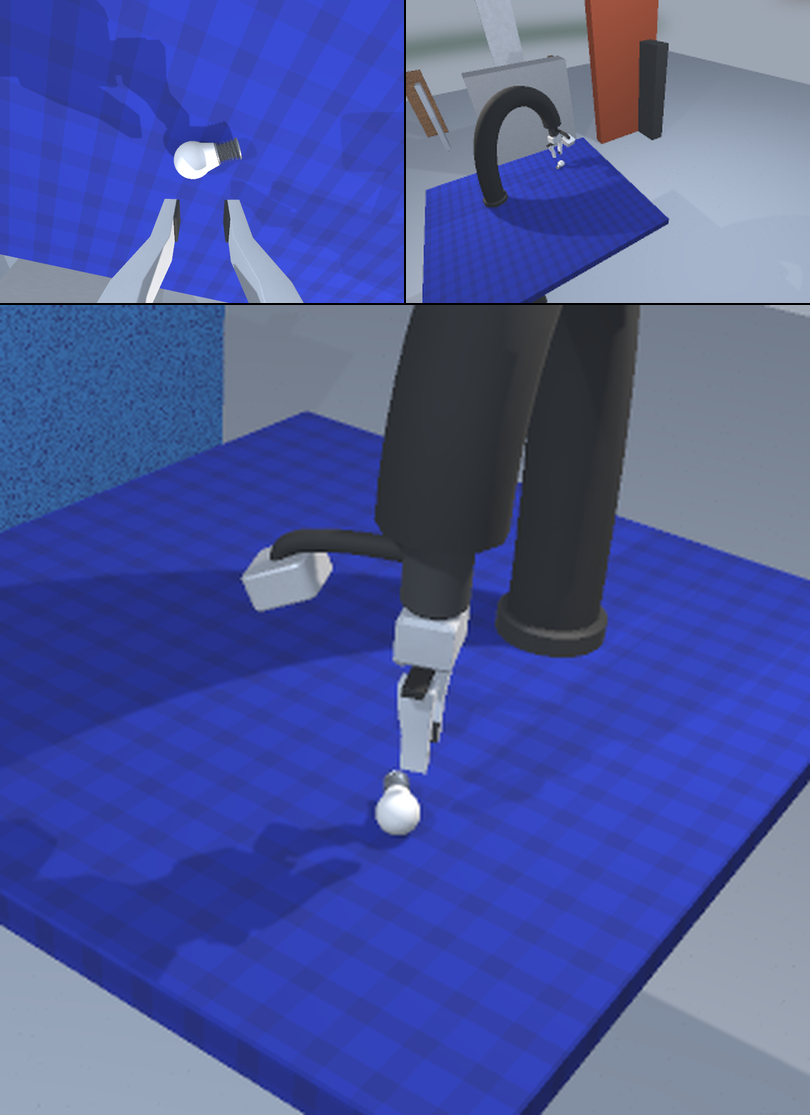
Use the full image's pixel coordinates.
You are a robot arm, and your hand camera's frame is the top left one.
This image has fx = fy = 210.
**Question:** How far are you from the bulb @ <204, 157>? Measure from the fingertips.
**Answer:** Close to 3.9 centimeters.

